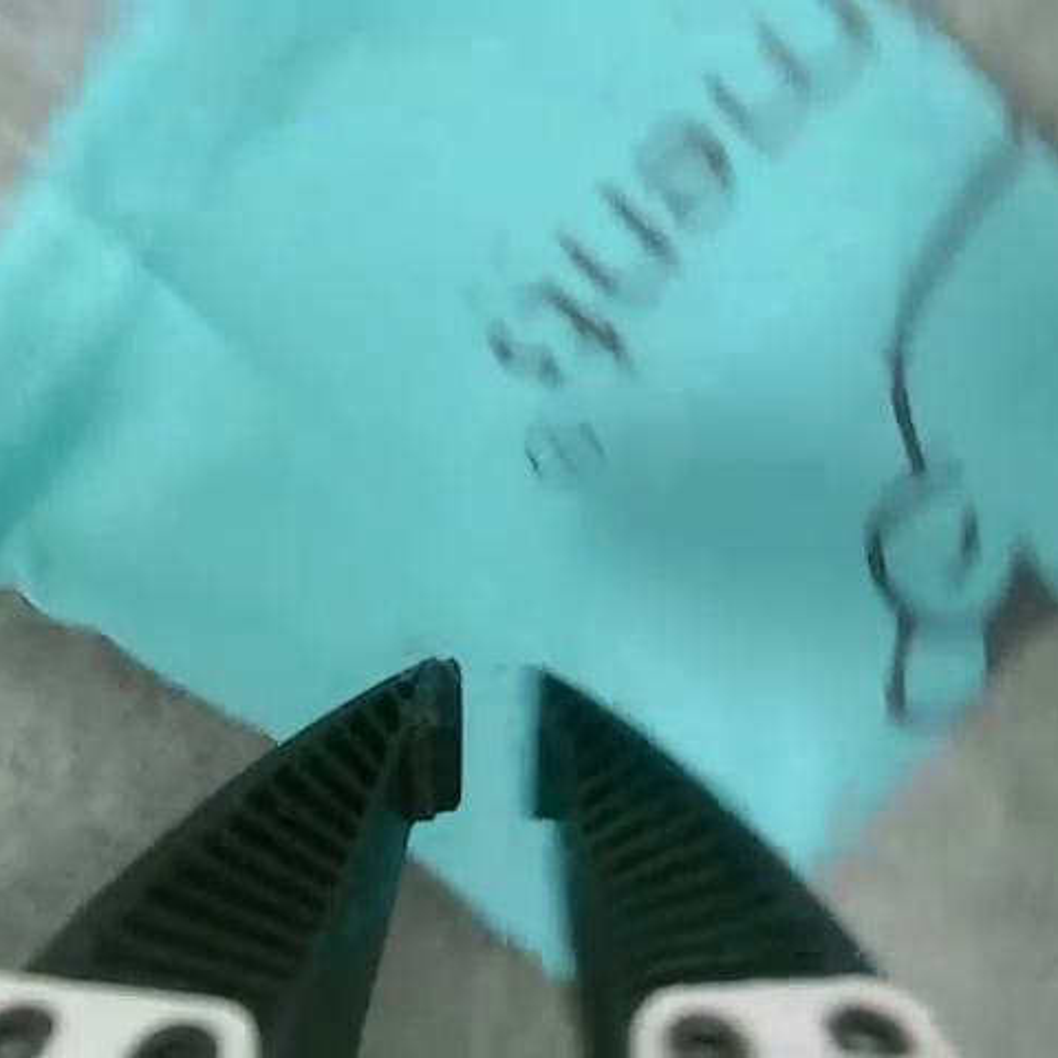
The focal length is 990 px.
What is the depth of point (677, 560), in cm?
16.8
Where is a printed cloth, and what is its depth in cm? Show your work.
Location: (684, 333)
Edges: (86, 83), (987, 651)
Apparent size = √((987 − 86)² + (651 − 83)²) = 1065 px
Physical size ≈ 17.3 cm
Distance = focal length × physical size ÷ apparent size = 990 × 17.3 ÷ 1065 = 16.1 cm
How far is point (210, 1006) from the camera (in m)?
0.072
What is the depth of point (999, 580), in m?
0.171
